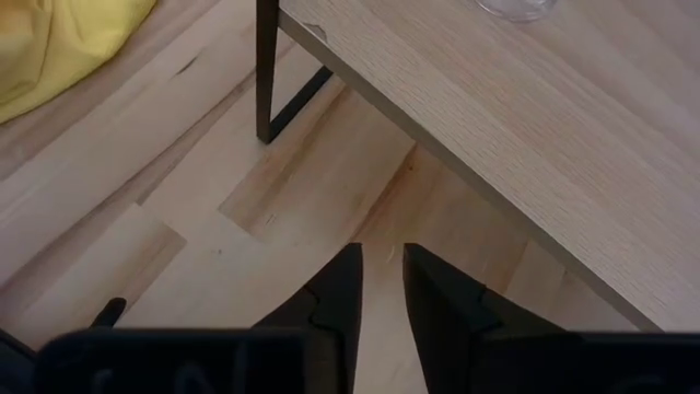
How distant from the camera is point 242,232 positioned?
0.882 feet

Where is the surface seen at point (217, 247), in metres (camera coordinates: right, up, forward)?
(-0.100, -0.035, 0.262)

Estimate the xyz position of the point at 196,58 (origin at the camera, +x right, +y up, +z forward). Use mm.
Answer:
(-127, 116, 287)

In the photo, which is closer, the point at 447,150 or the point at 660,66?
the point at 447,150

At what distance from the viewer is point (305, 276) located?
275 millimetres

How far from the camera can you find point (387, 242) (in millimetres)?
299

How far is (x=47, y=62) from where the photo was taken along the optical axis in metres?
0.243

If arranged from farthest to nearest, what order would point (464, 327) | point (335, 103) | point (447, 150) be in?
point (335, 103), point (447, 150), point (464, 327)

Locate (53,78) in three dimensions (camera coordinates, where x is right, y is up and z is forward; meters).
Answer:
(-0.210, 0.086, 0.246)

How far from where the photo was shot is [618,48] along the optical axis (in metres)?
0.199

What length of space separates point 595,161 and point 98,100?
1.074 feet

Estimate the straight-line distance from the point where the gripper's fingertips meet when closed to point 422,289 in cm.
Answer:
2.7

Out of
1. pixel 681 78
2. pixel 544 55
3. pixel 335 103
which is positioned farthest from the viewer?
pixel 335 103

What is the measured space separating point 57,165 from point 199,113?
0.102 meters

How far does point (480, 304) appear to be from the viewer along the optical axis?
0.066 meters

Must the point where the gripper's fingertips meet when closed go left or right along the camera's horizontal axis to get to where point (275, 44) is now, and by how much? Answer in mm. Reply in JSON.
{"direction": "left", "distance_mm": 47}

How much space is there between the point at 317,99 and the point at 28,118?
0.686 feet

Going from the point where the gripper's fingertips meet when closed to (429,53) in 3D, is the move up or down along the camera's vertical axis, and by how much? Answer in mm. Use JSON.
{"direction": "up", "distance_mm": 87}

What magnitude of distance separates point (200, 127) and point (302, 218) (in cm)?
10.7

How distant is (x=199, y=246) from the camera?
259mm

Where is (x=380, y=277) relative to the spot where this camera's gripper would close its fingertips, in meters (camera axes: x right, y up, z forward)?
(0.013, -0.044, 0.181)

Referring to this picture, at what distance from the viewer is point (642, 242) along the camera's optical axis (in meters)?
0.176

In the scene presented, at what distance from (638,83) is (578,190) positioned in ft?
0.277

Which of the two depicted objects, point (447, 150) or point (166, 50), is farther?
point (166, 50)

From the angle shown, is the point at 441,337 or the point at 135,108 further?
the point at 135,108

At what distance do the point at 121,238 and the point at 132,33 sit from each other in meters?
0.162

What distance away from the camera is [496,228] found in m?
0.331
